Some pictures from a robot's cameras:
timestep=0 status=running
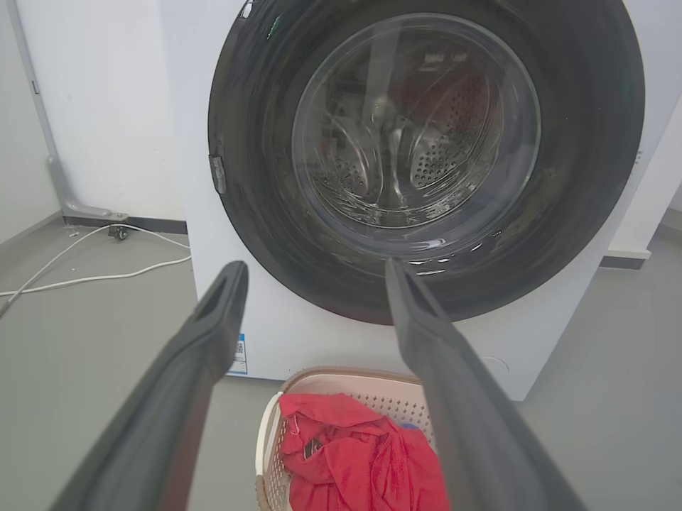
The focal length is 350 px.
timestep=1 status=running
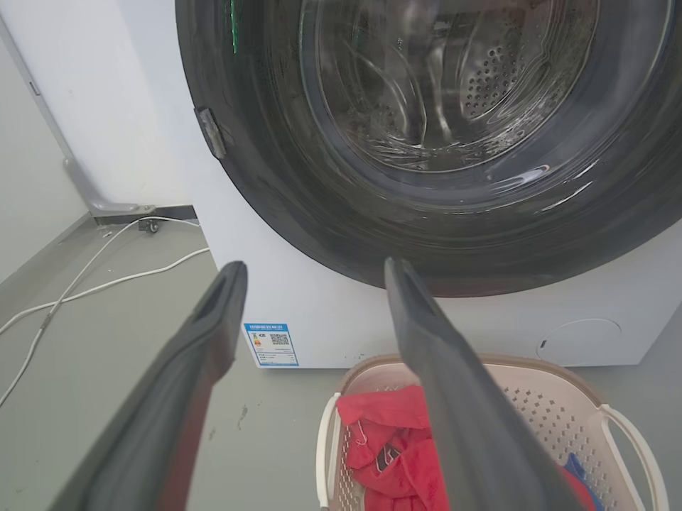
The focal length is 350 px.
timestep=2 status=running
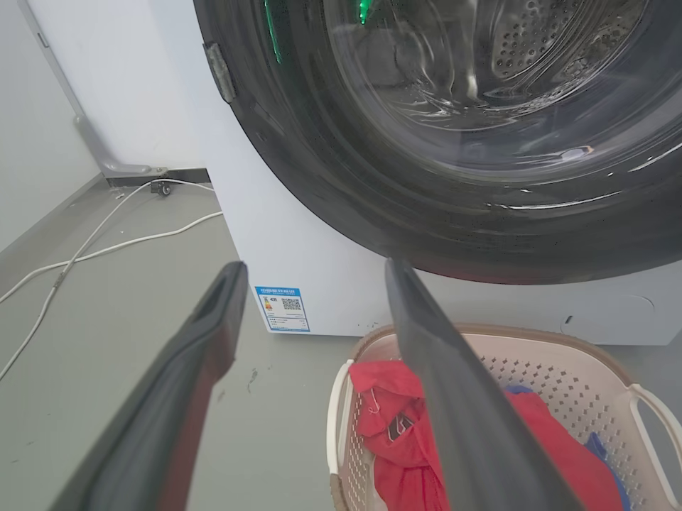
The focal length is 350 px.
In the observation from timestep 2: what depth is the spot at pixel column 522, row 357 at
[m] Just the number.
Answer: 0.424
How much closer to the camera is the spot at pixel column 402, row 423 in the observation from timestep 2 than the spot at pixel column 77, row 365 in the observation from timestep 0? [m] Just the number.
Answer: 0.311
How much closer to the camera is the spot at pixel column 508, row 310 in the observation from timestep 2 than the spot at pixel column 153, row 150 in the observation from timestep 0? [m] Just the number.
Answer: 0.536
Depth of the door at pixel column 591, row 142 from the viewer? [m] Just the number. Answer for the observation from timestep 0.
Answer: 0.383
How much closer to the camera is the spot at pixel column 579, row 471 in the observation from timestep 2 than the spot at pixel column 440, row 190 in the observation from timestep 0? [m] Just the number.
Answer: 0.194
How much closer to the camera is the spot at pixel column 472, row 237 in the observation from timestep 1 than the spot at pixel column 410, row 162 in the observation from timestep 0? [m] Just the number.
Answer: 0.125
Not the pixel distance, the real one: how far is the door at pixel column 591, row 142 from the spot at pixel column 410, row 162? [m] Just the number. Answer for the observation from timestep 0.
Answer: 0.211
